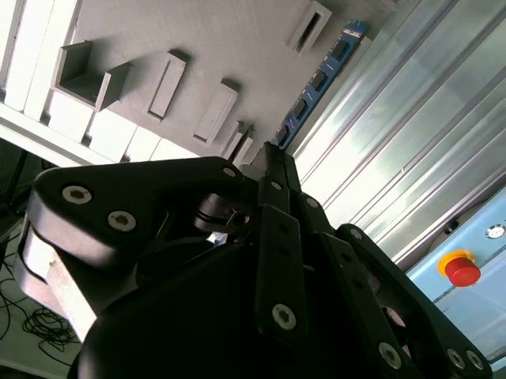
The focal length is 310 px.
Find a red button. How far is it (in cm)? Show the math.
Location: (462, 272)
Endpoints: (455, 259), (470, 284)
Apparent size = sqrt((470 - 455)^2 + (284 - 259)^2) = 29 px
Actual size: about 2.9 cm
Depth = focal length * actual size / apparent size = 310 * 2.9 / 29 = 31.0 cm
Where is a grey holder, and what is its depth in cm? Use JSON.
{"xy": [96, 90], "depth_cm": 25.4}
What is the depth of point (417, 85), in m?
0.268
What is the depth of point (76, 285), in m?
0.065
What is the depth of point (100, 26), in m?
0.244
